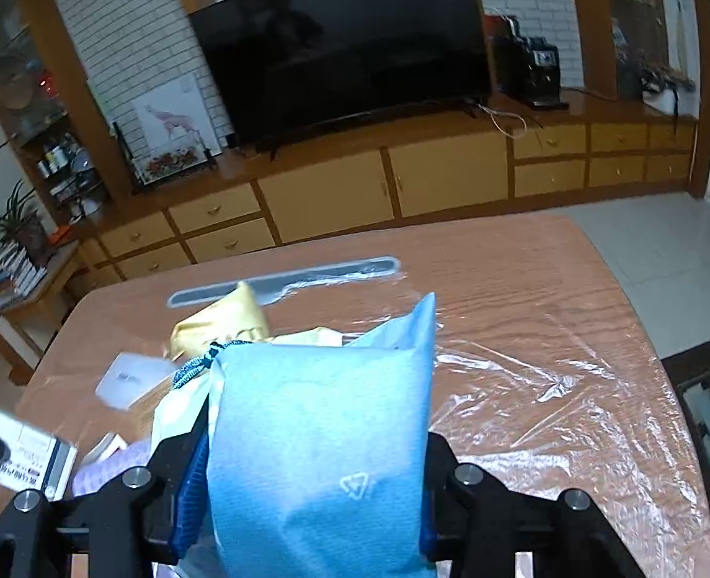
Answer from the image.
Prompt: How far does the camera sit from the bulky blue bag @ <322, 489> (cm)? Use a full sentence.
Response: In this image, the depth of the bulky blue bag @ <322, 489> is roughly 7.1 centimetres.

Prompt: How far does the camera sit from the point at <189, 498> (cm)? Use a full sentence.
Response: In this image, the depth of the point at <189, 498> is roughly 6.8 centimetres.

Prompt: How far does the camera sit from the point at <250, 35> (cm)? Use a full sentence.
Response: In this image, the depth of the point at <250, 35> is roughly 135.3 centimetres.

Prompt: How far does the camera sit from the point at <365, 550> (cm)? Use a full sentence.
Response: In this image, the depth of the point at <365, 550> is roughly 6.6 centimetres.

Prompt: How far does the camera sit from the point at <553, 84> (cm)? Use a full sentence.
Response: In this image, the depth of the point at <553, 84> is roughly 148.8 centimetres.

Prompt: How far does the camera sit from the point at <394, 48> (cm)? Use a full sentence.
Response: In this image, the depth of the point at <394, 48> is roughly 145.3 centimetres.

